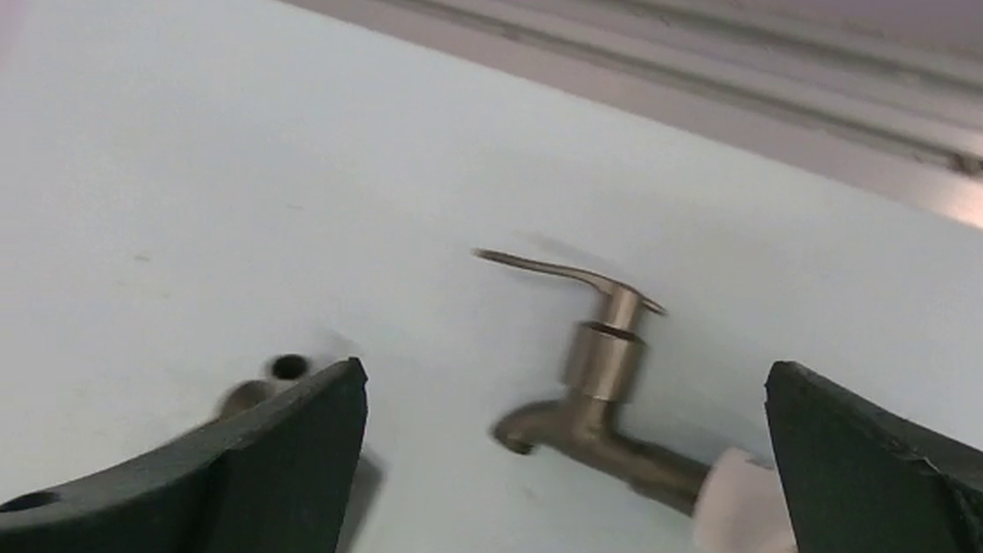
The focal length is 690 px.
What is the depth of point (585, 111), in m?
0.295
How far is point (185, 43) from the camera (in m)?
0.410
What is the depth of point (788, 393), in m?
0.136
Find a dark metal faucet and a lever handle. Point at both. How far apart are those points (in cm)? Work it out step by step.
Dark metal faucet: at (573, 425), depth ≈ 25.1 cm
Lever handle: at (624, 298), depth ≈ 25.4 cm
Difference across the image ≈ 5.0 cm
Depth difference = 25.4 − 25.1 = 0.3 cm
Total distance = √(difference across the image² + depth difference²) = √(5.0² + 0.3²) = 5.0 cm
